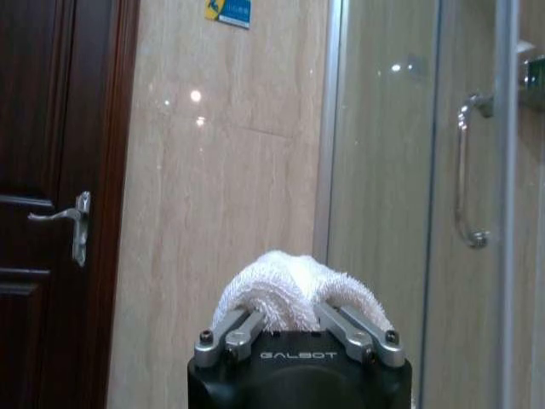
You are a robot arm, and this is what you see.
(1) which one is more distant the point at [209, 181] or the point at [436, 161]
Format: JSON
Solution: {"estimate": "point at [209, 181]"}
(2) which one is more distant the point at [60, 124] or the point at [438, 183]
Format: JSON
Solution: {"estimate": "point at [60, 124]"}
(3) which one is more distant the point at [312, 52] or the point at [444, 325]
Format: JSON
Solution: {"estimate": "point at [312, 52]"}
